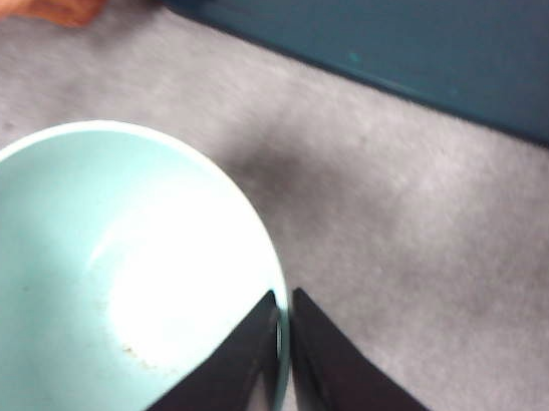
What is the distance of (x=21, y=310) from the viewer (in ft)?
0.548

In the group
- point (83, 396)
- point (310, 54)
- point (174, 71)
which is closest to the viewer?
point (83, 396)

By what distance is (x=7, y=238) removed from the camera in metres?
0.158

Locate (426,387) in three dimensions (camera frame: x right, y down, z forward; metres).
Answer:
(0.060, 0.073, 0.182)

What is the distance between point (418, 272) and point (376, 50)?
10.4 cm

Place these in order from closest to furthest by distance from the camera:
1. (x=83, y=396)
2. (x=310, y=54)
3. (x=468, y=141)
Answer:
(x=83, y=396)
(x=468, y=141)
(x=310, y=54)

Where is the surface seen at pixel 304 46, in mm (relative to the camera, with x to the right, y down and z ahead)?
(15, -78, 220)

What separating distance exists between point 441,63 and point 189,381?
0.180 m

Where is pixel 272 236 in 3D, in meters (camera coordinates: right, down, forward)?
(-0.001, 0.014, 0.209)

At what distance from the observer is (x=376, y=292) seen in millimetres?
193

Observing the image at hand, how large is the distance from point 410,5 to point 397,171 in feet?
0.268

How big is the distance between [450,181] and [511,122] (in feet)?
0.114

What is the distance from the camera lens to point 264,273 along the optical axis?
0.149m

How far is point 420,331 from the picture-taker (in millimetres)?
186

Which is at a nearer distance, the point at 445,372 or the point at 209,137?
the point at 445,372

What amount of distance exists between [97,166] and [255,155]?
8.6 centimetres

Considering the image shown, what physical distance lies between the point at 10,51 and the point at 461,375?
292 millimetres

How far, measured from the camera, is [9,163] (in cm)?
13.7

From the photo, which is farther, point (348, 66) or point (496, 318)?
point (348, 66)

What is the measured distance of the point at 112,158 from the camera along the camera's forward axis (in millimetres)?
146

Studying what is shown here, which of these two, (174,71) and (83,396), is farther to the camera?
(174,71)

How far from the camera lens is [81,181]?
6.10 inches

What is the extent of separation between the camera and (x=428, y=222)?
0.639ft
